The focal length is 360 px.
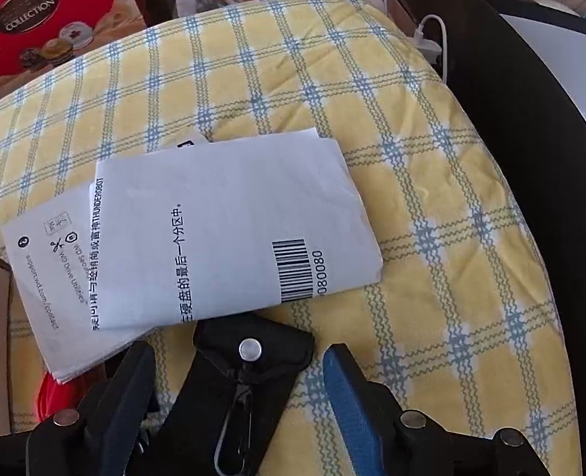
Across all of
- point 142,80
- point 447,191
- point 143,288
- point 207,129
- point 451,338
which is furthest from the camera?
point 142,80

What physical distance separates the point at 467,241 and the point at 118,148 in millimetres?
181

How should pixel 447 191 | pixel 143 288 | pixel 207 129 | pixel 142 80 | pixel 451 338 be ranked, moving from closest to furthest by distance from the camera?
pixel 143 288, pixel 451 338, pixel 447 191, pixel 207 129, pixel 142 80

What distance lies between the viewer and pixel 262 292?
4.62 inches

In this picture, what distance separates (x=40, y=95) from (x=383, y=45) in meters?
0.244

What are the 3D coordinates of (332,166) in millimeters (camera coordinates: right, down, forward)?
(17, -31, 153)

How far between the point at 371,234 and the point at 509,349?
7.7 centimetres

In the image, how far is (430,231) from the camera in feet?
0.480

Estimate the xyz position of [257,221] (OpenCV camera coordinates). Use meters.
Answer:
(-0.013, -0.006, 0.130)

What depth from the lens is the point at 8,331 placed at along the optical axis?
5.22 inches

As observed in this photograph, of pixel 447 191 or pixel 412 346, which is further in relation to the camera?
pixel 447 191

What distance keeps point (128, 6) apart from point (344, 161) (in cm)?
51.6

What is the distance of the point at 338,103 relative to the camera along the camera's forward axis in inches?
7.00

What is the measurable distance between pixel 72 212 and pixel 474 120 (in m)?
0.266

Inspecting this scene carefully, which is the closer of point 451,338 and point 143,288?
point 143,288

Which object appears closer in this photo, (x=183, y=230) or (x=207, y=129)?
(x=183, y=230)

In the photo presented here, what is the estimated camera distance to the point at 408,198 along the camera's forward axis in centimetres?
15.3

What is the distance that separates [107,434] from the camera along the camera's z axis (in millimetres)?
65

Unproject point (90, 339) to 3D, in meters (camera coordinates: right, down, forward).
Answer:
(-0.067, 0.034, 0.102)

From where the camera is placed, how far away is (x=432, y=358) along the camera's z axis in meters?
0.125

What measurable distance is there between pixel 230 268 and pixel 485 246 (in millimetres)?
109

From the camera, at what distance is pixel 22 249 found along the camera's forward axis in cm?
11.3

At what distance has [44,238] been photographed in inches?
4.61
